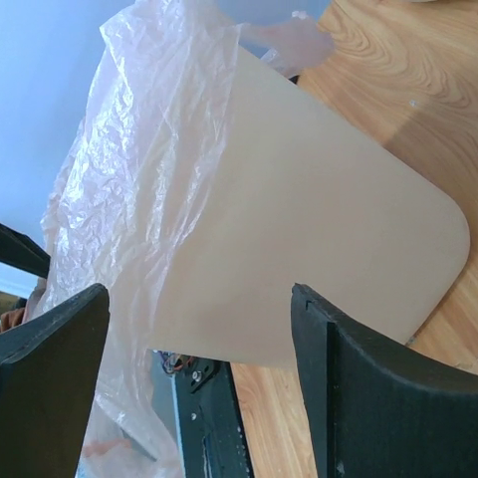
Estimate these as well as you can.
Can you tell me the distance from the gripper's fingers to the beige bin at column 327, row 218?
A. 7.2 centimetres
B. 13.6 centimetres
B.
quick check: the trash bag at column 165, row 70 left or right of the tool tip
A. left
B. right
A.
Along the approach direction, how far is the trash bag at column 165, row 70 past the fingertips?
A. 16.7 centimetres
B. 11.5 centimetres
B.
